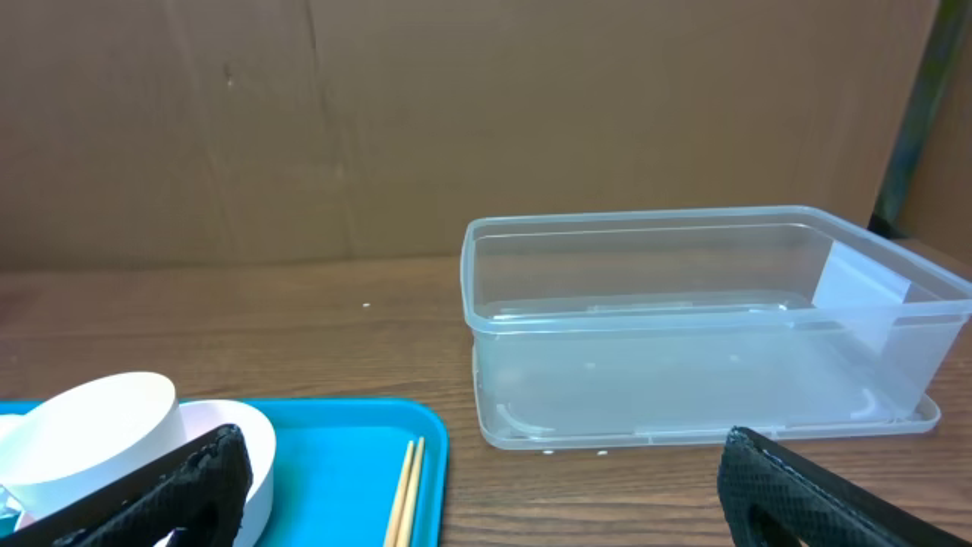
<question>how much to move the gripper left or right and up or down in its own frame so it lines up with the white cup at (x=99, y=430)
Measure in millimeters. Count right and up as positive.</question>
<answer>(-190, -101)</answer>
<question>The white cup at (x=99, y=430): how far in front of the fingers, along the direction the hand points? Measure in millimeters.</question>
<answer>114</answer>
